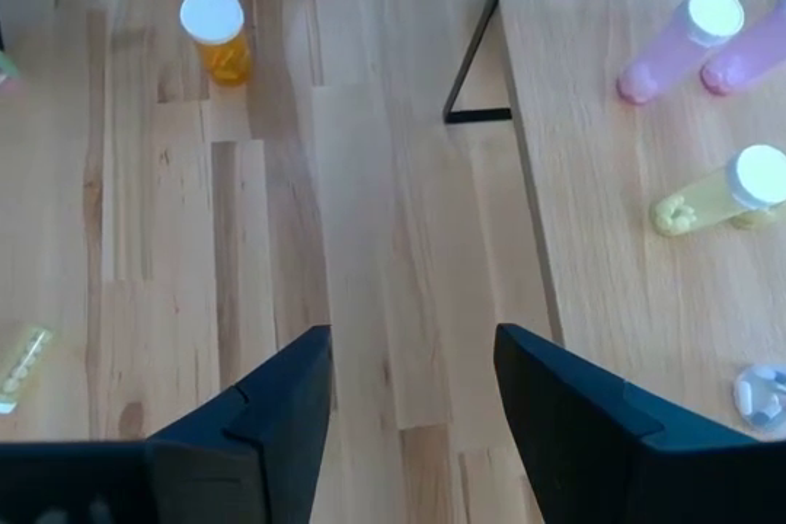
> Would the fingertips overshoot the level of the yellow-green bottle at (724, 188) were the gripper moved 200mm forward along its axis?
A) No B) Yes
B
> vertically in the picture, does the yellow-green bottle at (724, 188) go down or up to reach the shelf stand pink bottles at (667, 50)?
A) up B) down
A
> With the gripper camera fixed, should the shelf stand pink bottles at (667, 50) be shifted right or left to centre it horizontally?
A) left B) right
A
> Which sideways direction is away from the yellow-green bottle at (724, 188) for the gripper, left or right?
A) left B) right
A
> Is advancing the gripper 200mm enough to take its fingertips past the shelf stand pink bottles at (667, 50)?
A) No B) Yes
B
